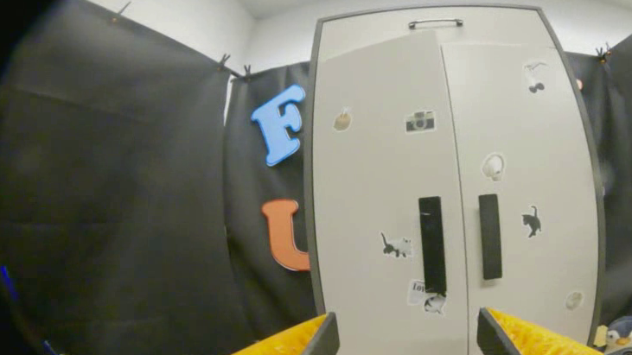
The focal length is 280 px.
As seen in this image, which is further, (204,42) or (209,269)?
(204,42)

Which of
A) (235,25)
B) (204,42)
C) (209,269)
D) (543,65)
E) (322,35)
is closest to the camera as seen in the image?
(543,65)

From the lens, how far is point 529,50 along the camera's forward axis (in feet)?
1.10

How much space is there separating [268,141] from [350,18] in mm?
700

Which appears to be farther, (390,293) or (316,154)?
(316,154)

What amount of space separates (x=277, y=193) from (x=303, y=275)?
370 millimetres

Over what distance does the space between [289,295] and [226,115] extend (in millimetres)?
905

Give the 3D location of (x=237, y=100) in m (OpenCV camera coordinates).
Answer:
(-0.390, -0.398, 1.225)

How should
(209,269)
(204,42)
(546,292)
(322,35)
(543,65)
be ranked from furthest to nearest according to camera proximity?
(204,42) → (209,269) → (322,35) → (543,65) → (546,292)

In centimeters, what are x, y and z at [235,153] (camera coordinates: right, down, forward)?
(-35.5, -11.8, 116.6)

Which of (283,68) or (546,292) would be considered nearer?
(546,292)

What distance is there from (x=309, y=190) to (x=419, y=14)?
1.554ft

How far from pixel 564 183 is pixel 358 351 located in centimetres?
44.9

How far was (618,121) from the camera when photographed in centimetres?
59.5

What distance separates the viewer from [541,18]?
0.35 m

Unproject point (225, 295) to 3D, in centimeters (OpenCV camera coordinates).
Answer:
(-39.1, 49.6, 95.6)

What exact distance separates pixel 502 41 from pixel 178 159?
3.413 feet

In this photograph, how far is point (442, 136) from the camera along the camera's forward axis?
357mm

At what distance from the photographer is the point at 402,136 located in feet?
1.26

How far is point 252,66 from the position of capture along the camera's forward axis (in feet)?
4.15

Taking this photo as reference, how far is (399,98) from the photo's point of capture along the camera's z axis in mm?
400

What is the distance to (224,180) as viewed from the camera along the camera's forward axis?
115.2 cm

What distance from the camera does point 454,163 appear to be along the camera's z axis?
34.1cm
